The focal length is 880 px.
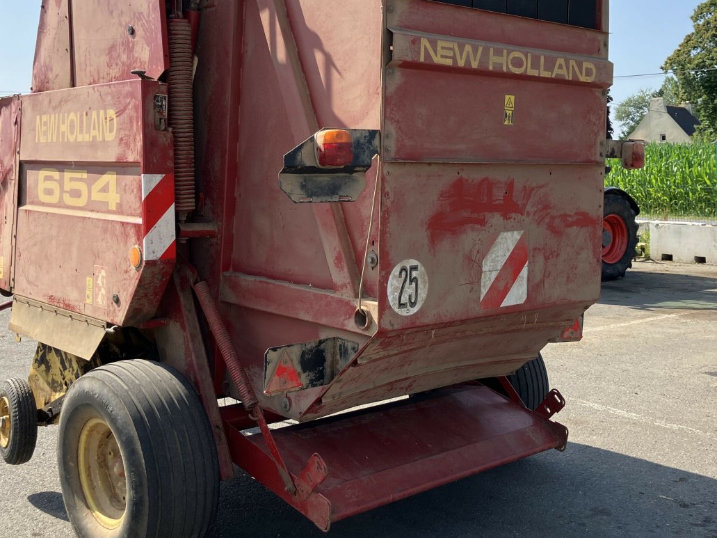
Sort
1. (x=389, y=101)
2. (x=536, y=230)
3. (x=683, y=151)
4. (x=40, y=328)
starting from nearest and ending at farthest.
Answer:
(x=389, y=101)
(x=536, y=230)
(x=40, y=328)
(x=683, y=151)

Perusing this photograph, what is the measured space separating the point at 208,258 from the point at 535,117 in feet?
5.44

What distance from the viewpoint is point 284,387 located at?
11.9ft

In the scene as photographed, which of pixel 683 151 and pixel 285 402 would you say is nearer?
pixel 285 402

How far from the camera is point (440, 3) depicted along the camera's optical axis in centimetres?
351

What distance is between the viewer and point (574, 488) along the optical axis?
16.1ft

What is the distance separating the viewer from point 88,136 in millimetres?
4278

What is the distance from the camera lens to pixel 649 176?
86.8 feet

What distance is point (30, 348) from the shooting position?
9095mm

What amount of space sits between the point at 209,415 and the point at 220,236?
2.66 ft

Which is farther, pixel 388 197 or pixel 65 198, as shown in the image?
pixel 65 198

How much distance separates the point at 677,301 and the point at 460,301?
327 inches

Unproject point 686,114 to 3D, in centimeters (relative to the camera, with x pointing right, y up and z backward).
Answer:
(2675, 1258, -7107)

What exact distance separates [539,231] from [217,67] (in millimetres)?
1665

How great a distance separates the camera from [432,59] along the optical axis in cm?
344

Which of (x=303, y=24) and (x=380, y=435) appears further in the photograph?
(x=380, y=435)

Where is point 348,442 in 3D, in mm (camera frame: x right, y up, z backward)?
(-45, -810, -4188)

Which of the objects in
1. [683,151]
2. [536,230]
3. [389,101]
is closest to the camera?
[389,101]

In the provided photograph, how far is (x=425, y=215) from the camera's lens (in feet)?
11.5

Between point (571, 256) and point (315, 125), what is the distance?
140 centimetres

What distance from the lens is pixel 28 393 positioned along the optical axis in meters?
4.94

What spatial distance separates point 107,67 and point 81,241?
869 millimetres

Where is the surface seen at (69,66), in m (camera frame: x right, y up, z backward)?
(-1.52, 1.06, -4.61)
